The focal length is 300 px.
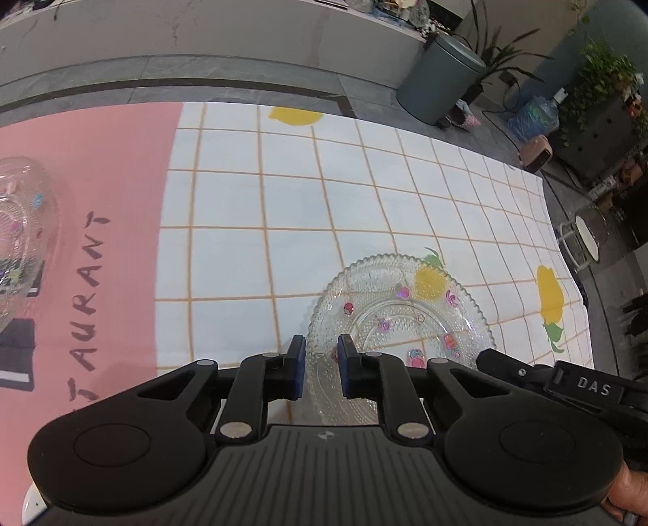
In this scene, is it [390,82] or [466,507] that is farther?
[390,82]

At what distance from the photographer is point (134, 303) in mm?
141

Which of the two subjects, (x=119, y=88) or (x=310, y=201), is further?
(x=119, y=88)

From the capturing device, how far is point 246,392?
7.7 cm

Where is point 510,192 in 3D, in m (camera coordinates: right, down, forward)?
(0.257, -0.108, 0.351)

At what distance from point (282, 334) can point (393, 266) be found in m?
0.092

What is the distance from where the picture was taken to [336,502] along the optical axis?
1.56 inches

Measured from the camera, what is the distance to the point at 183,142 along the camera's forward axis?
0.197m

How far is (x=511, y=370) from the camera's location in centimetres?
15.6

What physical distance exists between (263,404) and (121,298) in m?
0.119

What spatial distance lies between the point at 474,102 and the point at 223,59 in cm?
155.9

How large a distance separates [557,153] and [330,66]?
1.927 metres

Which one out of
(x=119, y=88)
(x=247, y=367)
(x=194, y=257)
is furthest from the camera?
(x=119, y=88)

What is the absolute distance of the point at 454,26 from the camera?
3.546 ft

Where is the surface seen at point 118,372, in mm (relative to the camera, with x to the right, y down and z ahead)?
(-107, 53, 123)

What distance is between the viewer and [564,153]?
1.728 meters

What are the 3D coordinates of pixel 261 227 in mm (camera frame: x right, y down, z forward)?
(-41, -28, 191)

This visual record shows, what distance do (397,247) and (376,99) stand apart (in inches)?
44.41

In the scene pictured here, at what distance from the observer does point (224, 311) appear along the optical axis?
16.0 centimetres

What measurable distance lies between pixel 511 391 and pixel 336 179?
20.1 centimetres

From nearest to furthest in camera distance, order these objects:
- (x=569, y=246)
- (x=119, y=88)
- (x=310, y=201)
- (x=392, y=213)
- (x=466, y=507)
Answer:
(x=466, y=507), (x=310, y=201), (x=392, y=213), (x=119, y=88), (x=569, y=246)

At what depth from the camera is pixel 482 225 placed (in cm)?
28.7

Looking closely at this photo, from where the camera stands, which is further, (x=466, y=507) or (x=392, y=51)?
(x=392, y=51)
